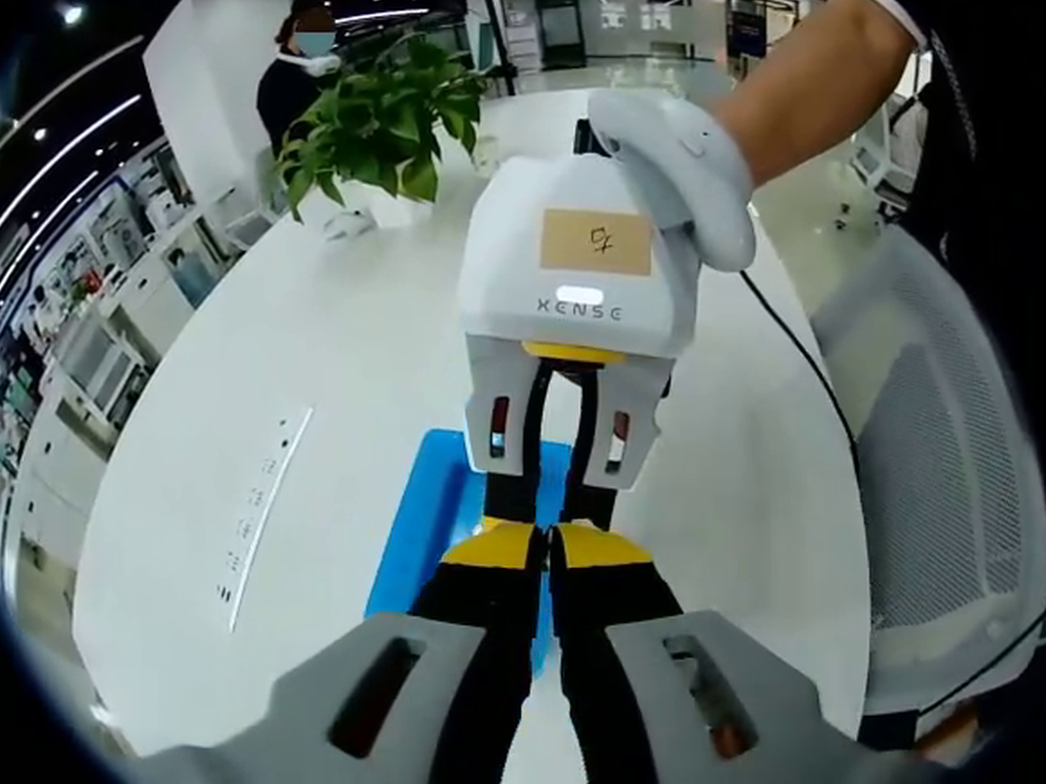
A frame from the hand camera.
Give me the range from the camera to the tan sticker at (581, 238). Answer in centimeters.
Roughly 8.5 cm

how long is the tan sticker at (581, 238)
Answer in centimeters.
Roughly 2.5 cm

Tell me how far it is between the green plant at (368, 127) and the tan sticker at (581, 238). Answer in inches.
Roughly 20.5 in

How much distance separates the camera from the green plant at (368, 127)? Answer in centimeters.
Roughly 42.8 cm

